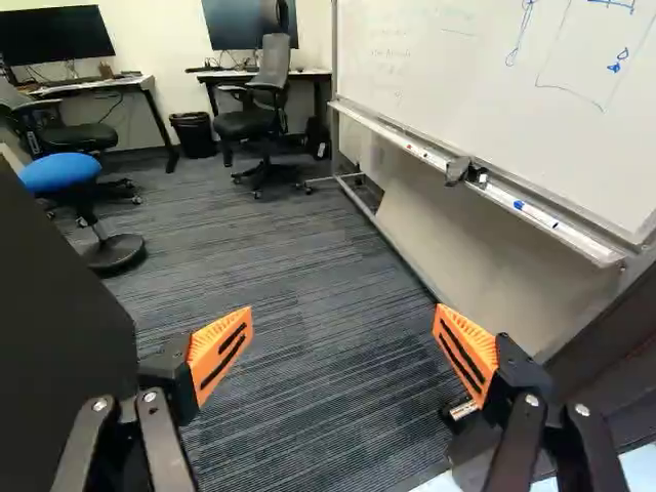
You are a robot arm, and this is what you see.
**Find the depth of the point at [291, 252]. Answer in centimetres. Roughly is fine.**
about 150 cm

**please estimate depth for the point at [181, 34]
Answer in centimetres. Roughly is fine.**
about 221 cm

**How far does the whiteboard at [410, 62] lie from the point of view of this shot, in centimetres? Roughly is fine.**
about 95 cm

